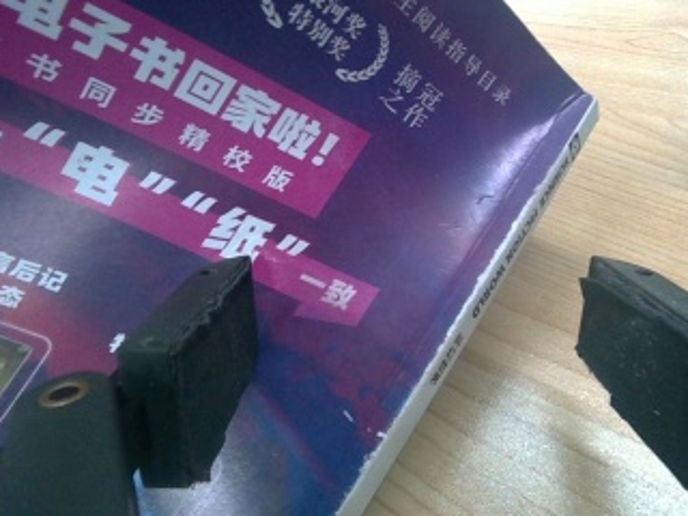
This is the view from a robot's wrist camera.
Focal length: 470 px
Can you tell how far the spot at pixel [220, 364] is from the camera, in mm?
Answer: Roughly 76 mm.
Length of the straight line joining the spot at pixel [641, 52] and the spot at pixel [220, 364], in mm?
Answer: Roughly 221 mm.
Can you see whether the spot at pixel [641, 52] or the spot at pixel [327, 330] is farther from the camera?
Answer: The spot at pixel [641, 52].
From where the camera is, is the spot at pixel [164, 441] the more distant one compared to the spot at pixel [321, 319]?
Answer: No.
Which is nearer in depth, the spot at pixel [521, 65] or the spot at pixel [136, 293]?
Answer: The spot at pixel [136, 293].
